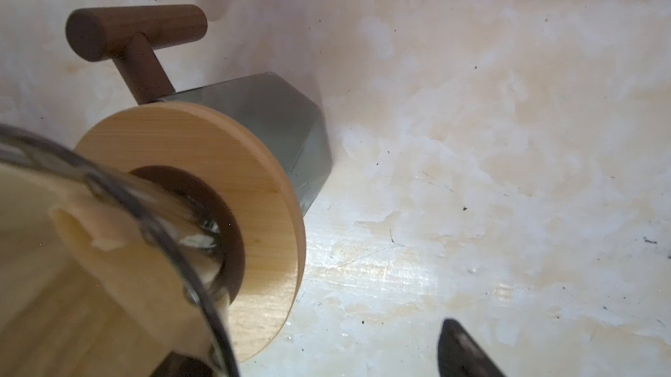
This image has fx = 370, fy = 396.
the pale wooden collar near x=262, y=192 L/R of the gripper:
left
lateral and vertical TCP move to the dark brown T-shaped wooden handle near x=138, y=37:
left by 7.9 centimeters and up by 5.1 centimeters
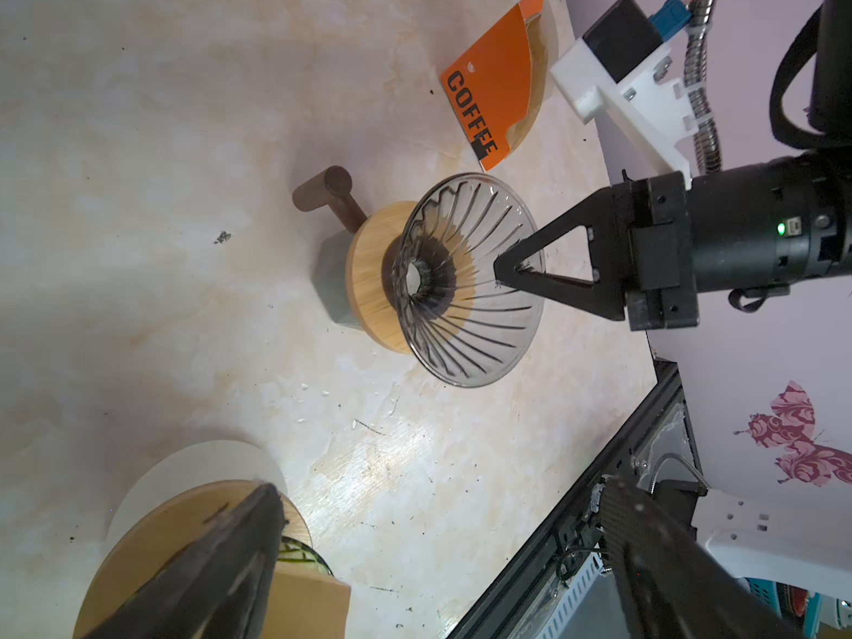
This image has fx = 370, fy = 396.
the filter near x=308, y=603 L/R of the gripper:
left
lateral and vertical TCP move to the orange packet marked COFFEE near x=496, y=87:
right by 6.3 centimeters and up by 9.9 centimeters
